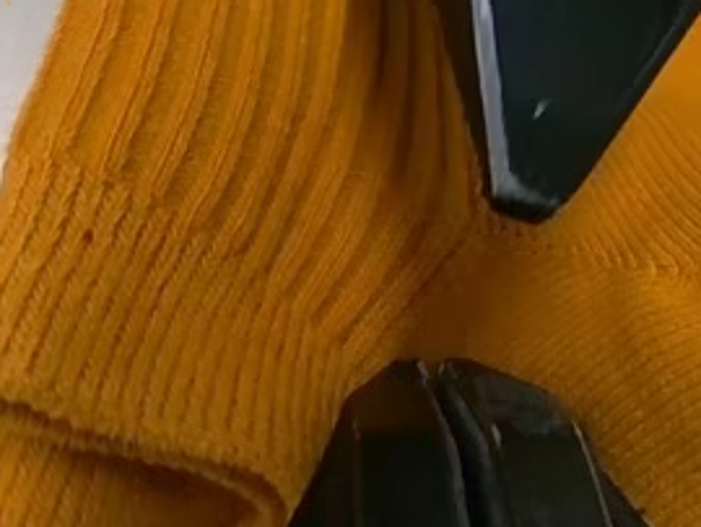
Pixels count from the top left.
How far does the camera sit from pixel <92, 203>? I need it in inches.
Maybe 3.1 inches.
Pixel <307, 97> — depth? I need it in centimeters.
Close to 9.3 centimeters.
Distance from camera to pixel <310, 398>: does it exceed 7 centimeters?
yes
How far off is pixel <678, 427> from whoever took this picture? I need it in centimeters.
8.8 centimeters, roughly.
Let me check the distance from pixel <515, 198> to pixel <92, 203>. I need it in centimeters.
~3.2 centimeters
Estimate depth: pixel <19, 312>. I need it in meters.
About 0.073 meters.
